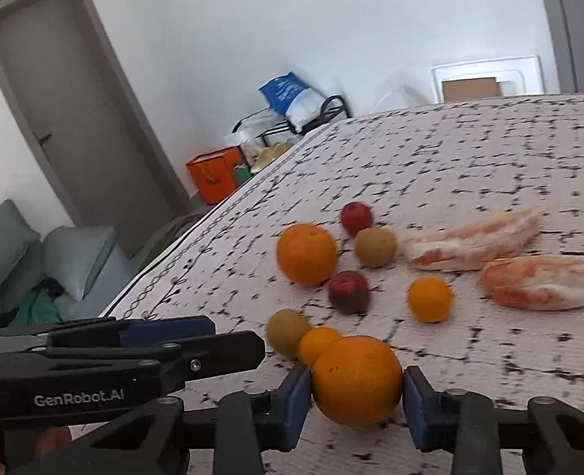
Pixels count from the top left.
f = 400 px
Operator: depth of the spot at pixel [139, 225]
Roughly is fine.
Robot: 268 centimeters
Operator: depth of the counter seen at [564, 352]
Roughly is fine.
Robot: 14 centimeters
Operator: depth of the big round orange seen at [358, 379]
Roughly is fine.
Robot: 12 centimeters
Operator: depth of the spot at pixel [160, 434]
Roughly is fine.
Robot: 7 centimeters
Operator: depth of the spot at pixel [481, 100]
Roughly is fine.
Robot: 44 centimeters
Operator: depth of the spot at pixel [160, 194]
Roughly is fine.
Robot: 279 centimeters
